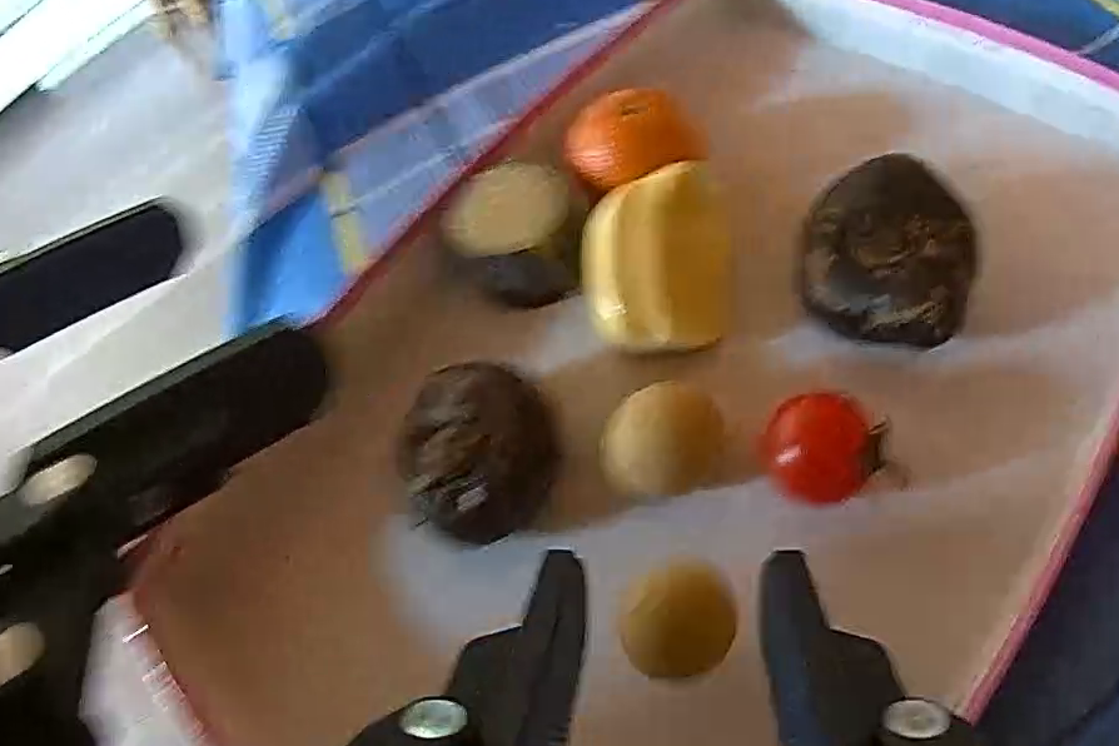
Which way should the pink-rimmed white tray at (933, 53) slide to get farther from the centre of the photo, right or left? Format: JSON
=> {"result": "right"}
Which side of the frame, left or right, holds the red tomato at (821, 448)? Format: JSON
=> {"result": "right"}
